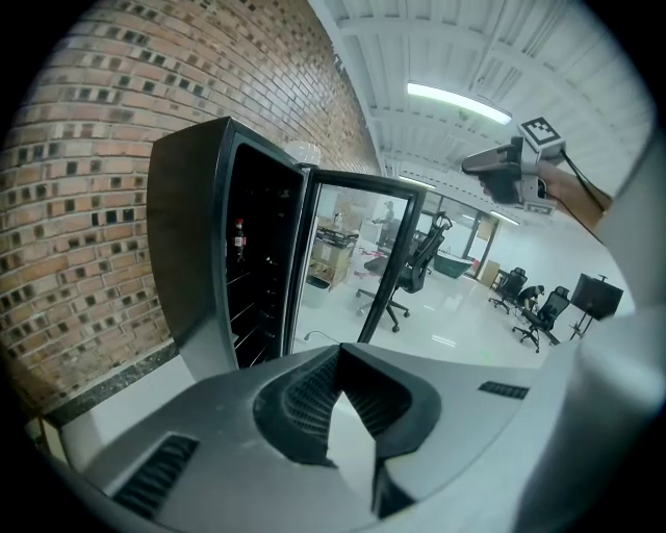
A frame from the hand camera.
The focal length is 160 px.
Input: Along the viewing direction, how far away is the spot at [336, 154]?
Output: 167.9 cm
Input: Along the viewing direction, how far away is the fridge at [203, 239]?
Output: 24.5 cm
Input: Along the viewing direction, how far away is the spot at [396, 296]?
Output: 222.0 cm
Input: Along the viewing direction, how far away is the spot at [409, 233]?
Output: 40.4 cm
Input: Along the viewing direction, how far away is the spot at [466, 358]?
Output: 121.5 cm
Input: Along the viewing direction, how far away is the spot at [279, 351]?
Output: 77.4 cm
